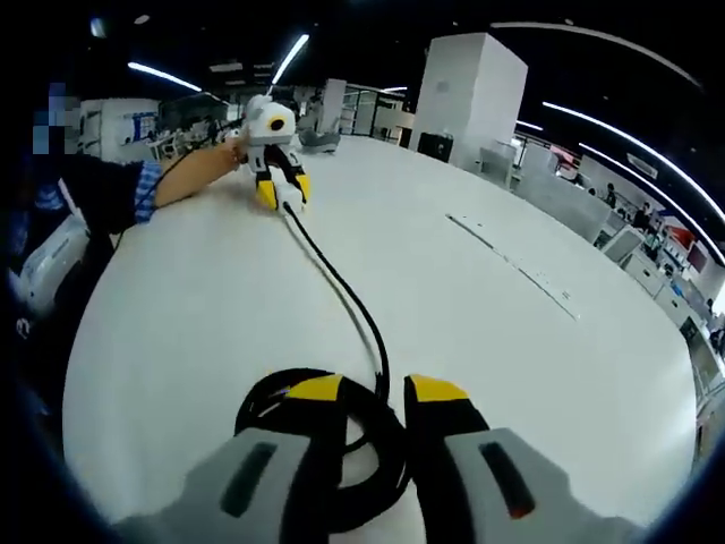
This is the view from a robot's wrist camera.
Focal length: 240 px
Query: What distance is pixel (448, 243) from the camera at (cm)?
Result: Roughly 33.4 cm.
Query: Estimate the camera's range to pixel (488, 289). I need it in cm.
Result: Roughly 25.3 cm.
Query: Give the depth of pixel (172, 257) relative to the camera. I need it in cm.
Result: Roughly 20.8 cm.
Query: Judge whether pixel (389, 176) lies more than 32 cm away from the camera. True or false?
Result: True.
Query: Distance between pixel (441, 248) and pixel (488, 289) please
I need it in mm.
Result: Roughly 91 mm.
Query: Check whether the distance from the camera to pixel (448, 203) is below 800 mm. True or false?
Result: True.
